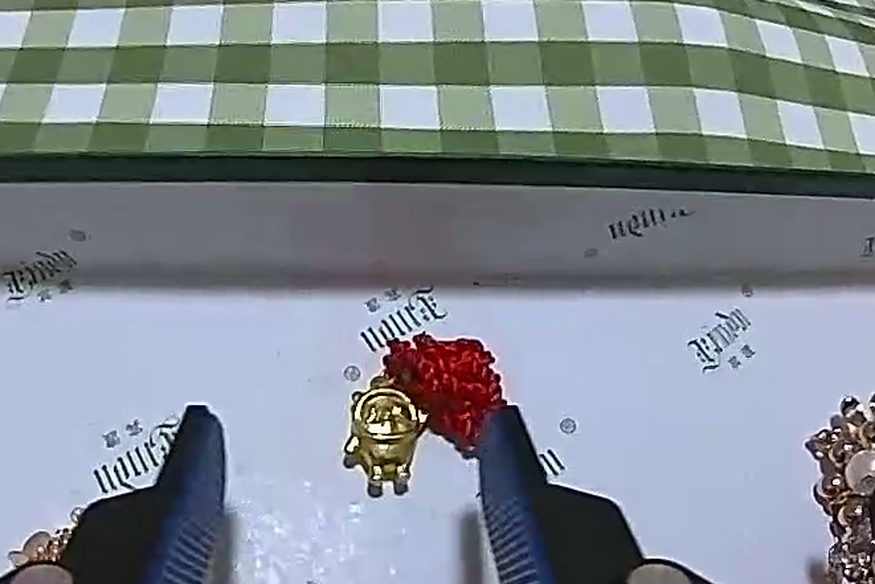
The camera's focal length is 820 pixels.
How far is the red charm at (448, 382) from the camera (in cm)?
15.7
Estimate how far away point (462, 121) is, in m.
0.203
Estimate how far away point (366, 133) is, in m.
0.199
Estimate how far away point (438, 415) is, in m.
0.150
